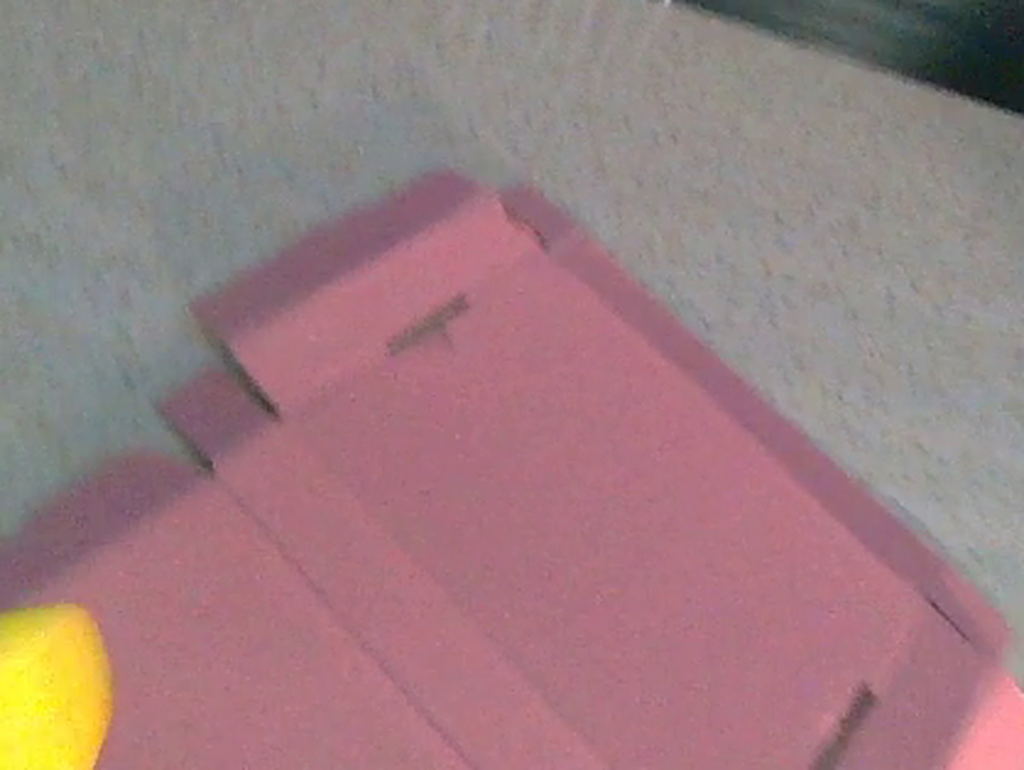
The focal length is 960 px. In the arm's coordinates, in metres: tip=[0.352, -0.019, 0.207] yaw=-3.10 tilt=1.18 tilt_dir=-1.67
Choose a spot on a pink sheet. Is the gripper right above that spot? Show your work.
Pink sheet: at (564, 582)
Where the gripper would land: below the image
Error right in the image ~ 0.059 m
Error up in the image ~ 0.096 m
Image right, in the arm's axes = (cos(yaw), sin(yaw)) = (cos(-3.10), sin(-3.10)) = (-0.999, -0.042)
Image up, in the arm's axes = (-sin(yaw), cos(yaw)) = (0.042, -0.999)
Move = error right * image right + error up * image up = 0.059 * (-0.999, -0.042) + 0.096 * (0.042, -0.999) = (-0.055, -0.098) m
Goal = tip + move = (0.352, -0.019) + (-0.055, -0.098) = (0.297, -0.117) m
Length of the move = sqrt((-0.055)**2 + (-0.098)**2) = 0.112 m
Lined up (within 0.02 m)? 0.112 >= 0.02, so no
